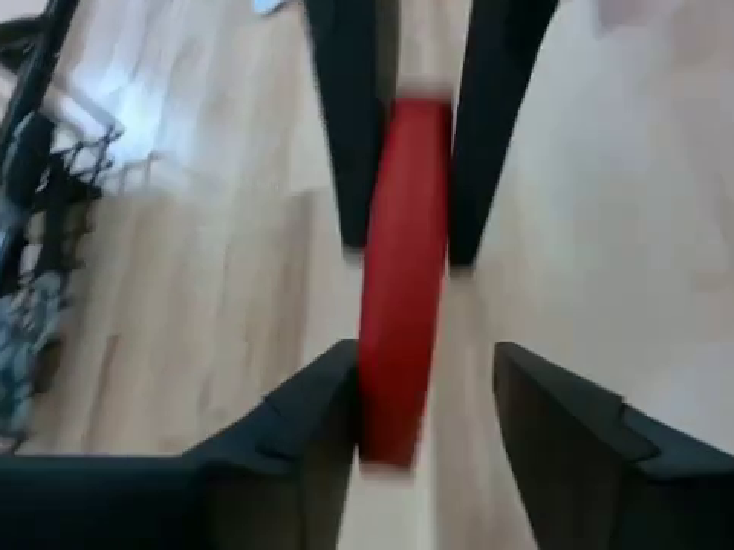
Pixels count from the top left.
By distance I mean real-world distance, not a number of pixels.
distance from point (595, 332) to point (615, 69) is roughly 12.6 centimeters
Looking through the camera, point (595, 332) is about 18.8 centimeters away.
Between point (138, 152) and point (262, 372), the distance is 23.0 centimeters.
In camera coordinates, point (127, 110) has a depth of 41.6 centimeters.
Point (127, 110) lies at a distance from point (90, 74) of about 9.9 centimeters.
